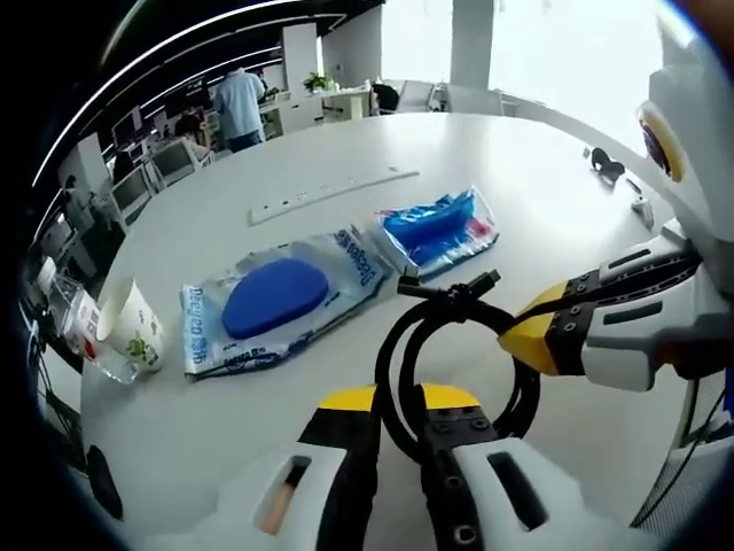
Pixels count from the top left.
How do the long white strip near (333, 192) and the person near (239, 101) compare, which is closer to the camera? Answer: It's the long white strip.
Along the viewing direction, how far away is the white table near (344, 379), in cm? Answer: That's 17.0 cm.
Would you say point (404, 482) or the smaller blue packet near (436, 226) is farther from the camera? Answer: I'd go with the smaller blue packet near (436, 226).
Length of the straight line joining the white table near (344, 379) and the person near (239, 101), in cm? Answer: It comes to 251.5 cm.
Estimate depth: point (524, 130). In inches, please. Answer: Somewhere near 32.6 in.
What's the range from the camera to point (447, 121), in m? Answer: The depth is 0.762 m.
